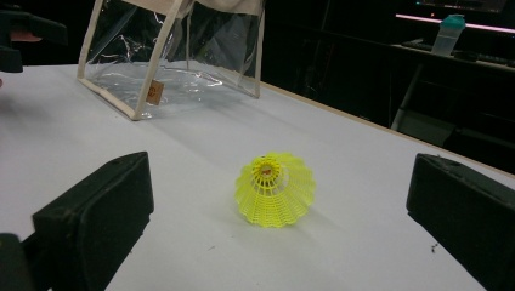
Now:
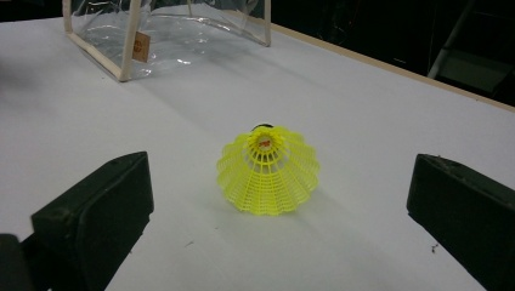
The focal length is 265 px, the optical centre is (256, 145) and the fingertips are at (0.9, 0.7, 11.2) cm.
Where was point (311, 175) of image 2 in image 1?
[308, 193]
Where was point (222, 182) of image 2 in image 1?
[238, 197]
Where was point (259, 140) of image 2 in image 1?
[262, 168]
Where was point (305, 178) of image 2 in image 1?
[303, 196]
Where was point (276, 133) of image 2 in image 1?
[275, 163]
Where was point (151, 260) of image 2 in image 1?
[180, 260]
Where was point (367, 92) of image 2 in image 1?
[344, 137]
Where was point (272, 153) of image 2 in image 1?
[272, 179]
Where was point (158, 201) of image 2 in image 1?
[180, 216]
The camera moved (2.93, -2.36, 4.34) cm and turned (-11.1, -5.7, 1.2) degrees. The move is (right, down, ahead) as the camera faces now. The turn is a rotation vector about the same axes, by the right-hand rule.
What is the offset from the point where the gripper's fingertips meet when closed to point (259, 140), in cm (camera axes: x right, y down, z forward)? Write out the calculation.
Same point in image 1: (262, 168)
Lens distortion: small
Corrected for the turn = (262, 168) rotated by (11.1, 5.7, -1.2) degrees = (289, 116)
Shift in x = 289 - 259 = 30 px
Pixels from centre = 289 - 256 = 33 px
Depth = (focal length * move right - pixels from centre * move ahead) / shift = (265 * 2.93 - 33 * 4.34) / 30 = (776.45 - 143.22) / 30 = 633.23 / 30 = 21.1 cm
Right of the camera = (x - centre x) * depth / focal length = (259 - 256) * 21.1 / 265 = 0.2 cm
Down from the camera = (y - centre y) * depth / focal length = (140 - 145) * 21.1 / 265 = -0.4 cm
From the fingertips = (right, down, depth) - fingertips = (0.2, -0.4, 21.1) - (0.9, 0.7, 11.2) = (-0.7, -1.1, 9.9) cm
Would closing now pinch that exact spot? no
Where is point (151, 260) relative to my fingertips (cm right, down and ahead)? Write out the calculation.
Same point in image 1: (180, 260)
Lens distortion: small
Corrected for the turn = (180, 260) rotated by (11.1, 5.7, -1.2) degrees = (213, 202)
Shift in x = 213 - 151 = 62 px
Pixels from centre = 213 - 256 = -43 px
Depth = (focal length * move right - pixels from centre * move ahead) / shift = (265 * 2.93 - (-43) * 4.34) / 62 = (776.45 - (-186.62)) / 62 = 963.07 / 62 = 15.5 cm
Right of the camera = (x - centre x) * depth / focal length = (151 - 256) * 15.5 / 265 = -6.1 cm
Down from the camera = (y - centre y) * depth / focal length = (260 - 145) * 15.5 / 265 = 6.7 cm
From the fingertips = (right, down, depth) - fingertips = (-6.1, 6.7, 15.5) - (0.9, 0.7, 11.2) = (-7.0, 6.0, 4.3) cm
Would closing now pinch that exact spot? no
